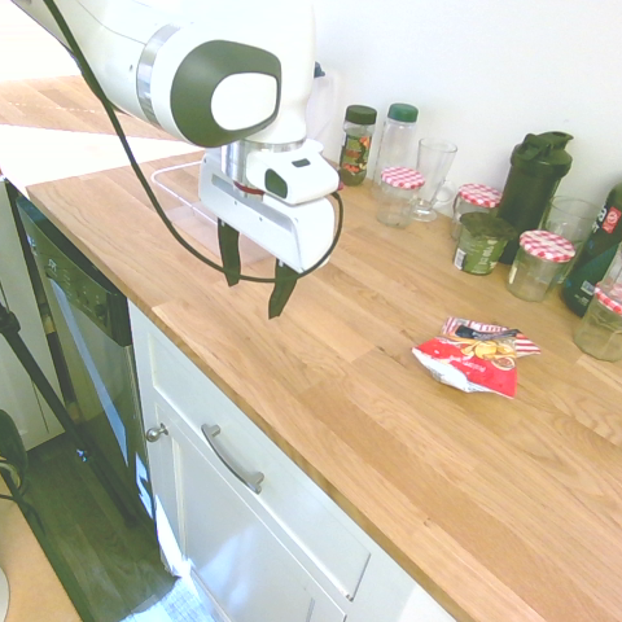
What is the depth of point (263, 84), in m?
0.42
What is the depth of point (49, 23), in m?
0.40
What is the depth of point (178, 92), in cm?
38.8
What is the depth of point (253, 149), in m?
0.49
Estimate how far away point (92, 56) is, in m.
0.43
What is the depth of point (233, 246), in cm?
63.7
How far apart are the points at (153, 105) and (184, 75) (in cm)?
4.7
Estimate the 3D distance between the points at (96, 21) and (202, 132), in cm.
13.2
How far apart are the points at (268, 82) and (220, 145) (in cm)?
6.6
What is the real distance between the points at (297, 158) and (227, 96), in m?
0.12
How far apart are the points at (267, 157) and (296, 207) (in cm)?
5.7
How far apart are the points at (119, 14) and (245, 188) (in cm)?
18.9
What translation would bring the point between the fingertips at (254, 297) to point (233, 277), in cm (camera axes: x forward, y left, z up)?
1.4, 2.9, 2.6
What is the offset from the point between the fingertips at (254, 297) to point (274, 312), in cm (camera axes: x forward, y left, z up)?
-3.7, -2.7, -2.0
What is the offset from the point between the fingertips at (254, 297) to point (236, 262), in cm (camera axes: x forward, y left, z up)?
0.3, 2.4, 4.6
